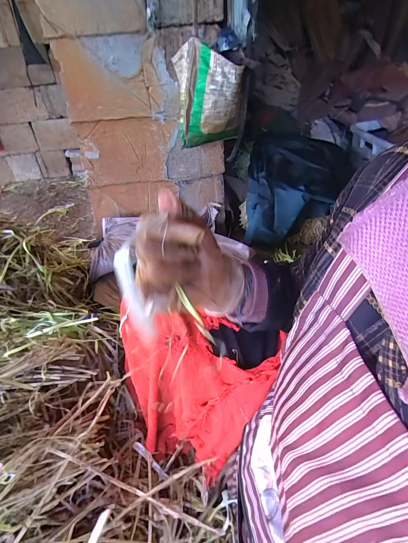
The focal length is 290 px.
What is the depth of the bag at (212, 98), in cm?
74.6
